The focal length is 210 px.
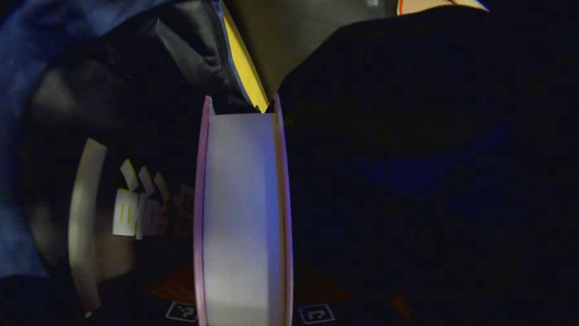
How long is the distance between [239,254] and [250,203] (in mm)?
22

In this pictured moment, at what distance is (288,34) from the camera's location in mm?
338

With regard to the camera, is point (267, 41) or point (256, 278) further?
point (267, 41)

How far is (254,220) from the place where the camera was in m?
0.069

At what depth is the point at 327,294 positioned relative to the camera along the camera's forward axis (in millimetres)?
79

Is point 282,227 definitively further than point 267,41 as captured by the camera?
No

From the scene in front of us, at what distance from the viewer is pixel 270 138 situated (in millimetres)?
83

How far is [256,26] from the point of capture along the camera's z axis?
323mm

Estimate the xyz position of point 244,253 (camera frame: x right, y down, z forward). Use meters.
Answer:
(-0.014, 0.036, 0.064)

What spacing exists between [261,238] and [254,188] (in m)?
0.021

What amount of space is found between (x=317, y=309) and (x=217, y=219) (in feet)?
0.205

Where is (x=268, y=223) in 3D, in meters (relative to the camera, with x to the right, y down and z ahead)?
(-0.007, 0.025, 0.070)

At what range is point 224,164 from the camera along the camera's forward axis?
0.244ft

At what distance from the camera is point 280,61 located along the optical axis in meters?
0.422

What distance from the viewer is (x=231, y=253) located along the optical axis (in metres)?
0.063

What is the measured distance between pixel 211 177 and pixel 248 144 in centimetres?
2.1

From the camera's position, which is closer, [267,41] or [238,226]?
[238,226]

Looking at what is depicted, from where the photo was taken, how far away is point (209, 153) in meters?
0.075

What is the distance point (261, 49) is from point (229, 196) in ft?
1.438

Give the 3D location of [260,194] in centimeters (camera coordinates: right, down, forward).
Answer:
(-1.0, 1.3, 7.3)
